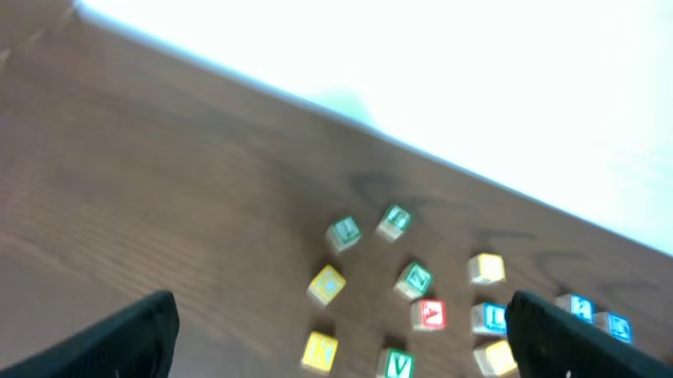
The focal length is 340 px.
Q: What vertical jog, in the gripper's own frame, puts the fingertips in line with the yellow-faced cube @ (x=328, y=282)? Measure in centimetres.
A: 19.5 centimetres down
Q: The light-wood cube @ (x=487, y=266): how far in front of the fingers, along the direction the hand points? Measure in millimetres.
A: 284 millimetres
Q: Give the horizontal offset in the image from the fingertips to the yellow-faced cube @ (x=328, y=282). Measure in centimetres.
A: 1.2 centimetres to the left
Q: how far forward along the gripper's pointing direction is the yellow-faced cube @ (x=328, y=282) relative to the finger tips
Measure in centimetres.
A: 23.3 centimetres
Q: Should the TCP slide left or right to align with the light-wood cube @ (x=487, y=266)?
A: right
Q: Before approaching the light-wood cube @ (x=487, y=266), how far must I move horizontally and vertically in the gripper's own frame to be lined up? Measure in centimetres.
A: 19.2 centimetres to the right, then 21.2 centimetres down
